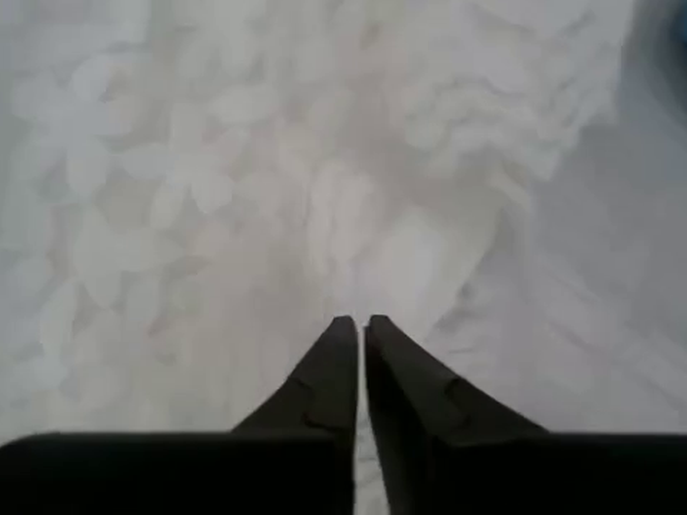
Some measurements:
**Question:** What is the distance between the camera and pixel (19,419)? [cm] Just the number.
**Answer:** 14

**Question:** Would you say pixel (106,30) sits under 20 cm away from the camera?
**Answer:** Yes

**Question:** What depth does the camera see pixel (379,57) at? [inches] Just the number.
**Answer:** 6

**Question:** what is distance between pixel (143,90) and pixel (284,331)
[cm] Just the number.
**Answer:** 9

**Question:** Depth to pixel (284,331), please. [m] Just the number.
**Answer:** 0.16

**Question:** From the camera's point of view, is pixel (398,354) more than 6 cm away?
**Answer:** Yes

